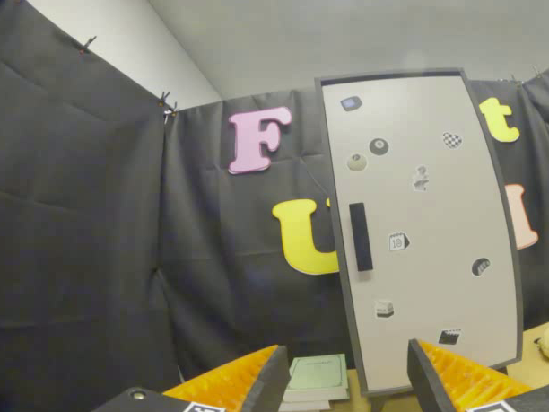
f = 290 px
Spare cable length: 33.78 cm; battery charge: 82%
### Work out how far the point at pixel column 427, row 236 is from the camera's viewpoint. Use m. Round it.
~0.6 m

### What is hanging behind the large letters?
Black fabric

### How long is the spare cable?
33.78 cm

### How far into the scene is the spot at column 130, row 59, counting from the camera, in m? Round it.
~1.7 m

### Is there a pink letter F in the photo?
Yes, it is

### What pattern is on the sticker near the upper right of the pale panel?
A black and white check

### Say which is nearer to the lens: the spot at column 370, row 44 or the black vertical handle at pixel column 361, row 236.
the black vertical handle at pixel column 361, row 236

